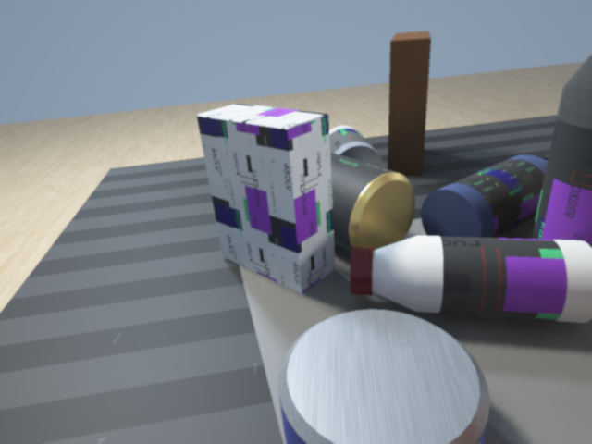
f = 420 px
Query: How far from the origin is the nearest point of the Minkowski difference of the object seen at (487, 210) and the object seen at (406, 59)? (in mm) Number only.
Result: 92
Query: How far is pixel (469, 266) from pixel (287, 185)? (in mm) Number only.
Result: 111
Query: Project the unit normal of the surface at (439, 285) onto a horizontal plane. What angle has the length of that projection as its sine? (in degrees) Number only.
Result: 72
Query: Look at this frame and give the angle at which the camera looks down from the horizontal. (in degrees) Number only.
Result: 27
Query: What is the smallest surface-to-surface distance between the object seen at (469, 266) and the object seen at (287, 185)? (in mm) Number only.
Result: 23
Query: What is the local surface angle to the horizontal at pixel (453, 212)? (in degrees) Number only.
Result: 90
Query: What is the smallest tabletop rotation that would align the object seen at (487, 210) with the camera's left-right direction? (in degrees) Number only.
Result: 35
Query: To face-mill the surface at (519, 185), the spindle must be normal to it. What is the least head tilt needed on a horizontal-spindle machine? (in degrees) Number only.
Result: 46
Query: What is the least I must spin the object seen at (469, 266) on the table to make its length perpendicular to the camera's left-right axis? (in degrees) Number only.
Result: 76
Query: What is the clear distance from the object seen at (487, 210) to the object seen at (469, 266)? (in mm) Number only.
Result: 22
